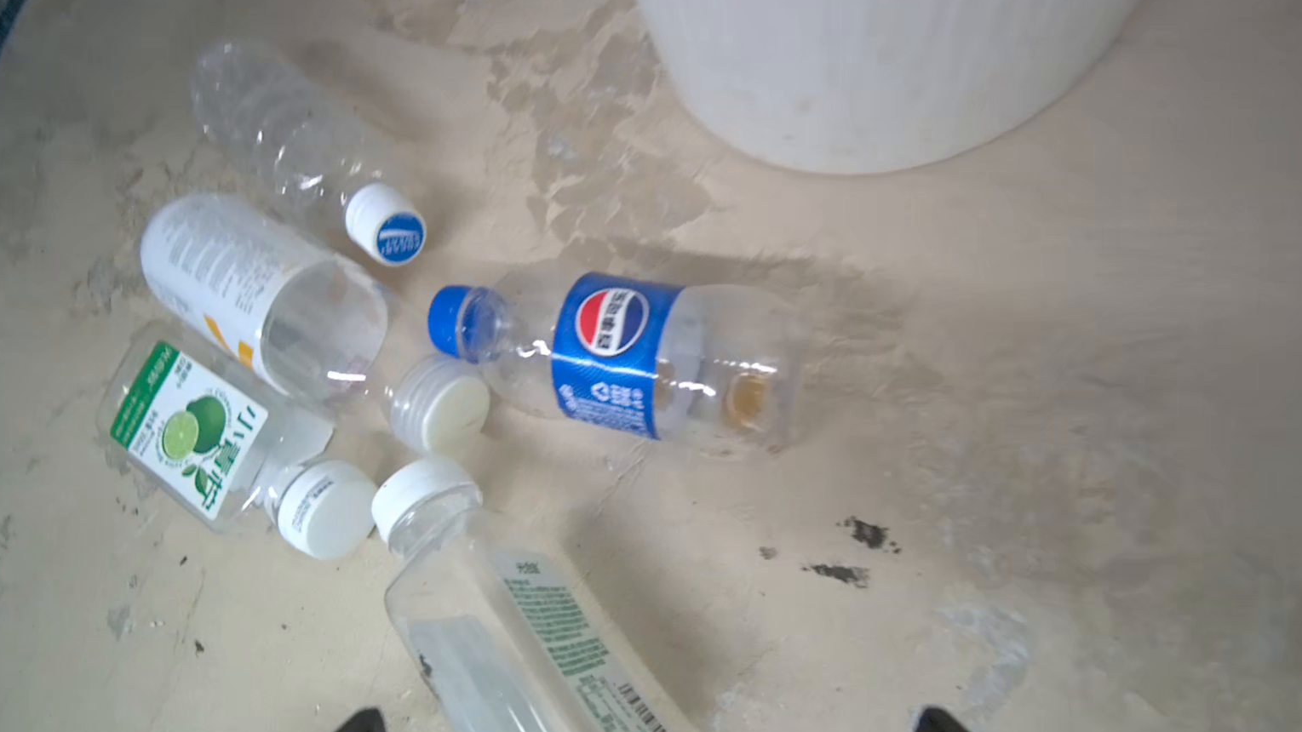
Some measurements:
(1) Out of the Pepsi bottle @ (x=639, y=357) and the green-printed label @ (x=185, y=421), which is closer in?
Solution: The Pepsi bottle is the nearer one.
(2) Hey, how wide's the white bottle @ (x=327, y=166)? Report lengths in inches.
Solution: 2.2 inches or so.
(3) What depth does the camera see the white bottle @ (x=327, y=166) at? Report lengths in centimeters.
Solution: 27.7 centimeters or so.
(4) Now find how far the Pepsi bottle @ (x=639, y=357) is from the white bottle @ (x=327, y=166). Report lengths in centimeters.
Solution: Roughly 19.5 centimeters in a straight line.
